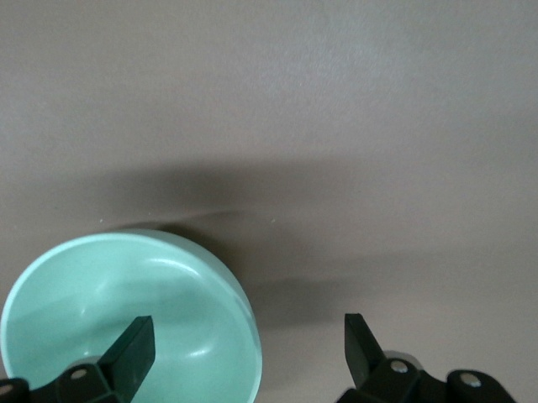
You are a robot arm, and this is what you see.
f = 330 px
### Determine the lateral and vertical displacement of the end effector required to align it with the green bowl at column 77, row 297 in the gripper's own frame.
left: 103 millimeters, then up: 1 millimeter

### fingertips to the green bowl, forward component along the gripper's pointing direction only?
27 millimeters

